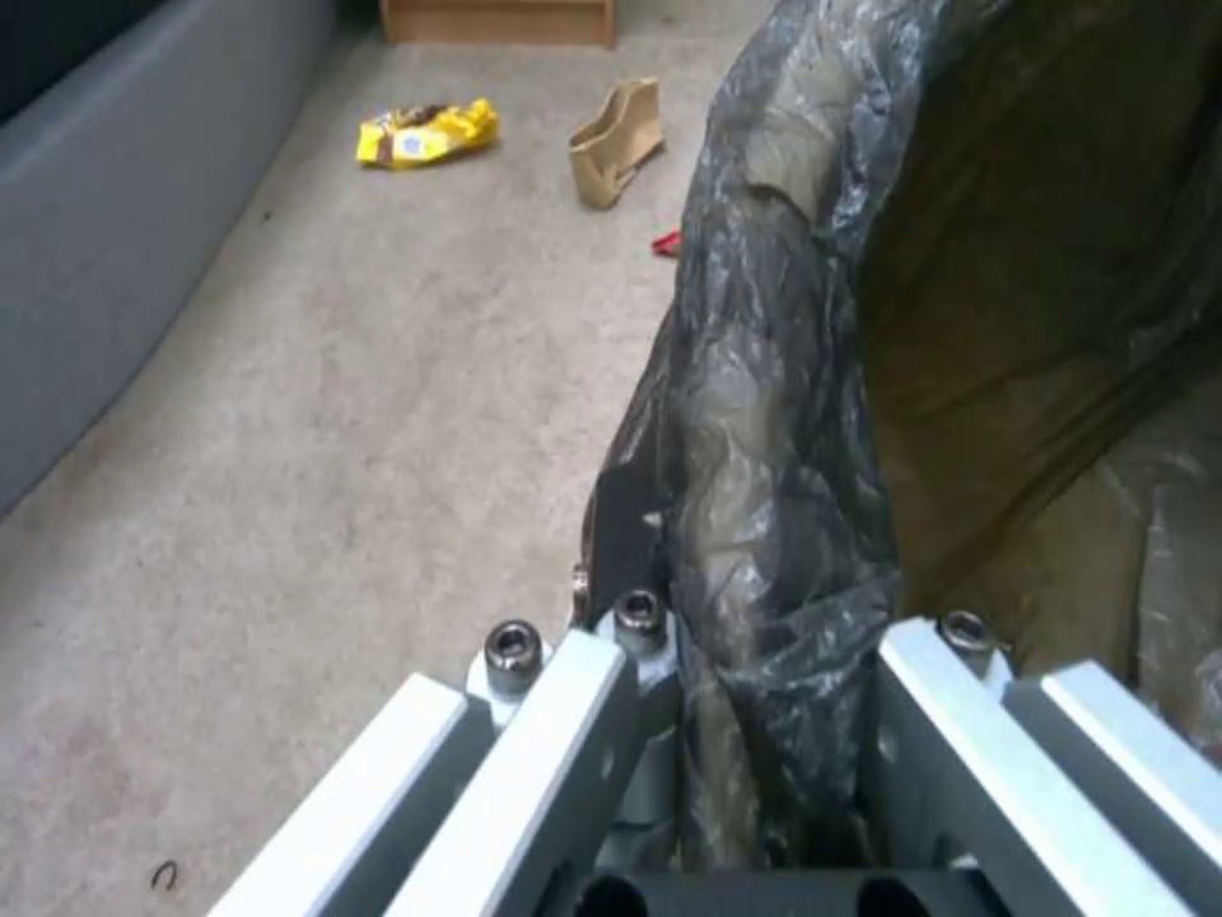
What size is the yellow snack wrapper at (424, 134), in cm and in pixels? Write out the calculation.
True size ≈ 18.6 cm
Edges: (358, 143), (497, 126)
Apparent size = sqrt((497 - 358)^2 + (143 - 126)^2) = 140 px
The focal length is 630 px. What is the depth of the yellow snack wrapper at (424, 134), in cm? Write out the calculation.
Depth = focal length * true size / apparent size = 630 * 18.6 / 140 = 83.7 cm
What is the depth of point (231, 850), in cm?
38.5
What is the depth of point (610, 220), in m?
0.772
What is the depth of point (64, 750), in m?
0.421
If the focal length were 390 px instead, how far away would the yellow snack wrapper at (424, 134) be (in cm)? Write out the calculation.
Depth = focal length * true size / apparent size = 390 * 18.6 / 140 = 51.8 cm
